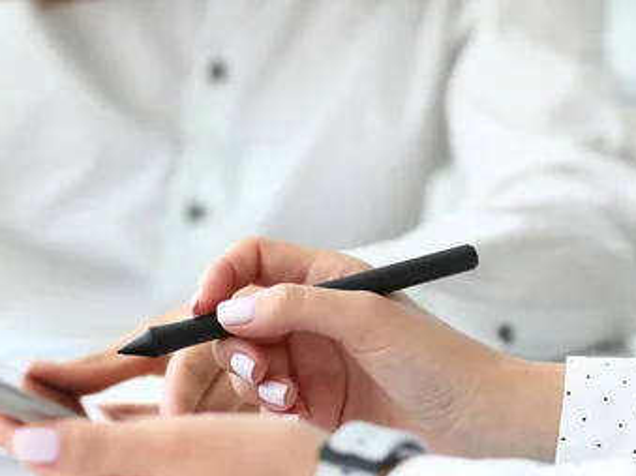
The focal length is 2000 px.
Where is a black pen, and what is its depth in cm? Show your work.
Position in the image: (348, 283)
Edges: (119, 351), (475, 253)
Apparent size = sqrt((475 - 119)^2 + (351 - 253)^2) = 369 px
True size ≈ 17.1 cm
Depth = focal length * true size / apparent size = 2000 * 17.1 / 369 = 92.7 cm
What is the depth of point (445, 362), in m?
0.914
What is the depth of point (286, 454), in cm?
76.3
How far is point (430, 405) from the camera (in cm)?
92.8
